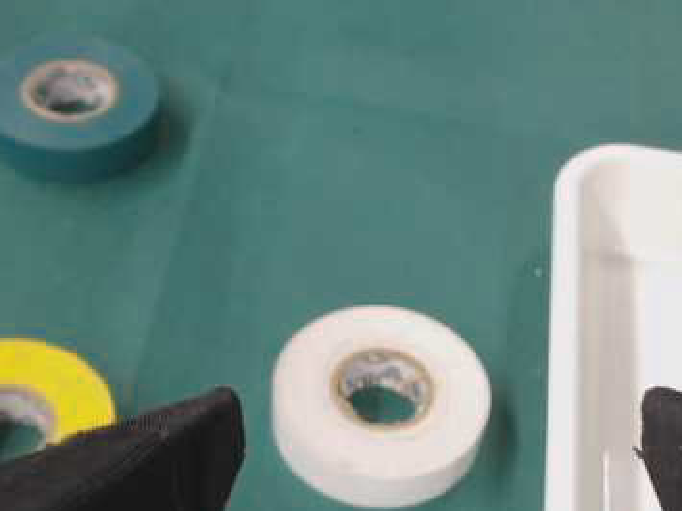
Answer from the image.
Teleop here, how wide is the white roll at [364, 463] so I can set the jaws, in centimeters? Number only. 7.5
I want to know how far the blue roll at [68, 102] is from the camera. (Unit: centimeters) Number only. 51.8
